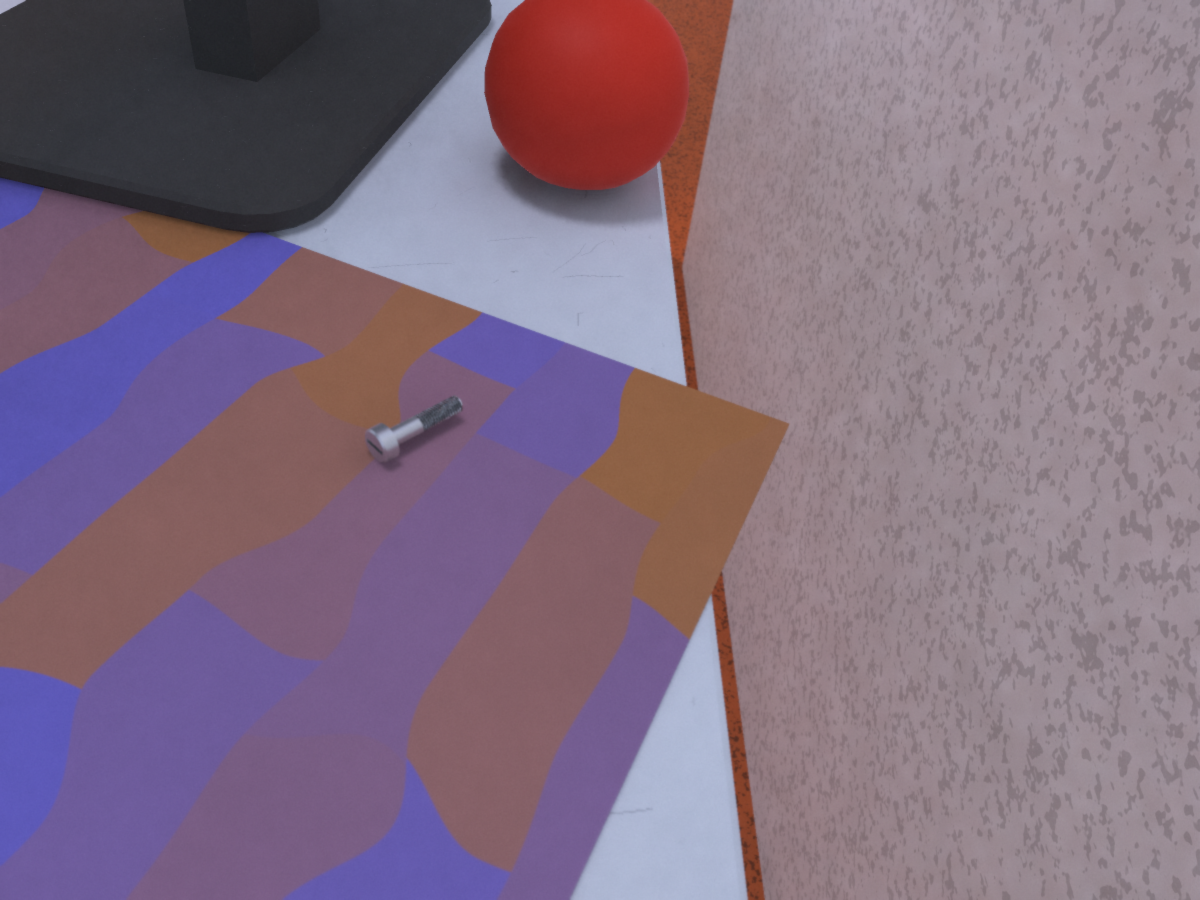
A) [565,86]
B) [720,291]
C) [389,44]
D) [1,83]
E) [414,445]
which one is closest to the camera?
[414,445]

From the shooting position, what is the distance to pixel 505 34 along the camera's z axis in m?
0.331

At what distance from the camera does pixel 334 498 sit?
0.247m

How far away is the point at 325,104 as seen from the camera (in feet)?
1.214

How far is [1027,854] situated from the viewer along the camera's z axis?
0.507 metres

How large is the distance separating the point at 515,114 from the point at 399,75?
0.088 m

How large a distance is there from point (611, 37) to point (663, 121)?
32 millimetres

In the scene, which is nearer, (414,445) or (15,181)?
(414,445)

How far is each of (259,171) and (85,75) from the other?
3.70 inches

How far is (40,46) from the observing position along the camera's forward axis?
0.379 m

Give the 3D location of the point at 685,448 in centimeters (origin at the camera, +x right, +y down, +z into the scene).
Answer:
(2.3, 0.0, 27.3)

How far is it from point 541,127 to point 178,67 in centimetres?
15.4

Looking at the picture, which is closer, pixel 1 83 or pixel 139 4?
pixel 1 83

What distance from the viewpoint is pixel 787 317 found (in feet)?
3.393

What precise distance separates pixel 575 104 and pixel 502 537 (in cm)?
15.4

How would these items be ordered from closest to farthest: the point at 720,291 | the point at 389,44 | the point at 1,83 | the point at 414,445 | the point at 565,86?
the point at 414,445
the point at 565,86
the point at 1,83
the point at 389,44
the point at 720,291

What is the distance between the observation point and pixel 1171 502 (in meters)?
0.414

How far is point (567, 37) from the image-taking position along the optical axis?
0.318 meters

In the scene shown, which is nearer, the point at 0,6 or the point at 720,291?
the point at 0,6

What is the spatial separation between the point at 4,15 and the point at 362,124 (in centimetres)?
16.1

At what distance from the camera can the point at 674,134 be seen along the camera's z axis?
1.136 ft

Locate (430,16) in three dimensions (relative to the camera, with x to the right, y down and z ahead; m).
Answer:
(-0.074, -0.189, 0.437)

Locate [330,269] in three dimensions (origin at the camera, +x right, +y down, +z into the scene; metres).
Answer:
(-0.084, -0.057, 0.314)
